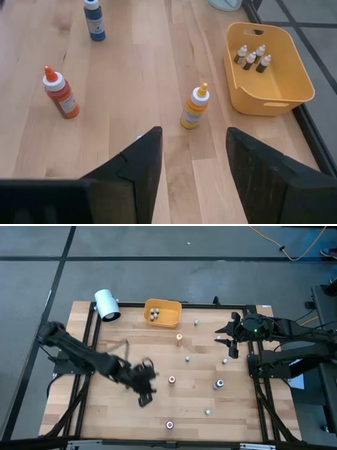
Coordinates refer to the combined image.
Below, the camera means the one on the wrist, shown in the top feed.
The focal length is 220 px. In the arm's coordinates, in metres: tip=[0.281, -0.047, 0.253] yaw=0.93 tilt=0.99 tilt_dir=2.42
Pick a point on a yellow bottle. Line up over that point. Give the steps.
Yellow bottle: pixel (194, 109)
Going straight down, the gripper lands at: (158, 216)
Gap right in the picture ≈ 0.046 m
Gap up in the picture ≈ 0.147 m
Picture right, in the arm's axes = (cos(yaw), sin(yaw)) = (cos(0.93), sin(0.93)) = (0.598, 0.802)
Picture up, in the arm's axes = (-sin(yaw), cos(yaw)) = (-0.802, 0.598)
Move = gap right * picture right + gap up * picture up = 0.046 * (0.598, 0.802) + 0.147 * (-0.802, 0.598) = (-0.090, 0.125) m
Target = tip + move = (0.281, -0.047) + (-0.090, 0.125) = (0.191, 0.078) m
Length of the move = sqrt((-0.090)^2 + 0.125^2) = 0.154 m
Already lined up (within 0.02 m)? 0.154 >= 0.02, so no
